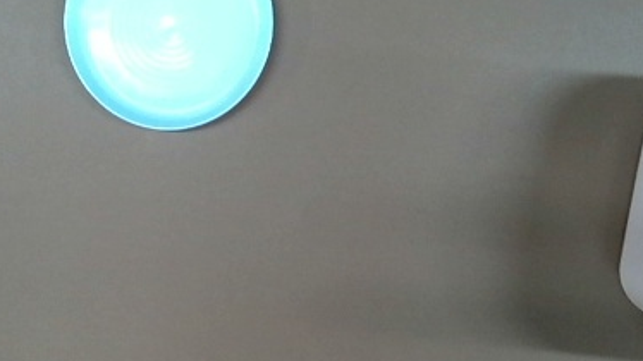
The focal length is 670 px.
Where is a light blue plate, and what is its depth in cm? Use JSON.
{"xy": [169, 11], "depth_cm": 59.7}
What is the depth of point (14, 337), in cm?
65.8
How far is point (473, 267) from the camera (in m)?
0.620
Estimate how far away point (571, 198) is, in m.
0.605
